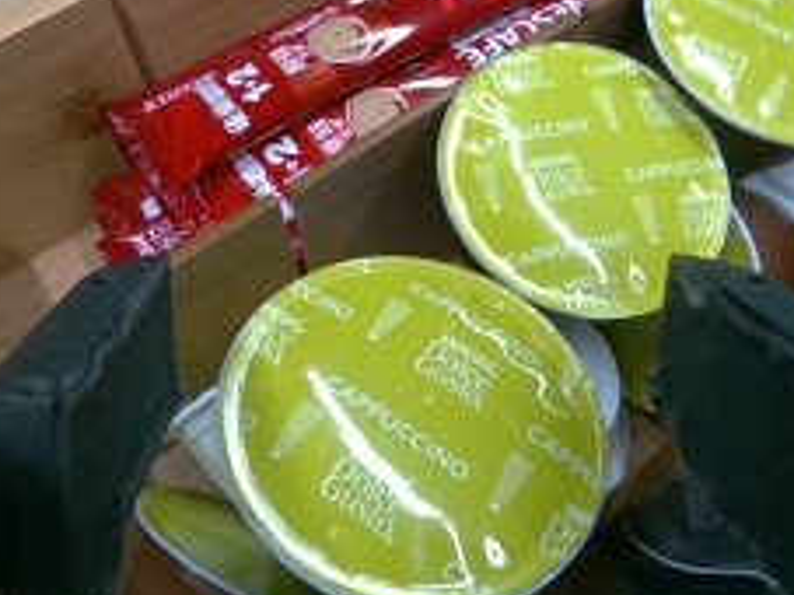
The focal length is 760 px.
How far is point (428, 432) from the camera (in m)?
0.087
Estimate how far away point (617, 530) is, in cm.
13.0
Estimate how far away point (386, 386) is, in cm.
9.0
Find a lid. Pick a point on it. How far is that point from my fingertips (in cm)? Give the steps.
Where the fingertips would meet: at (408, 295), depth ≈ 11.2 cm
Lid: at (414, 435), depth ≈ 8.7 cm
Forward = object depth - fingertip depth = 8.7 - 11.2 = -2.5 cm
Right of the fingertips ≈ -0.1 cm
Down from the fingertips ≈ 1.5 cm
Straight-line distance = √(forward² + right² + down²) = √((-2.5)² + (-0.1)² + 1.5²) = 2.9 cm
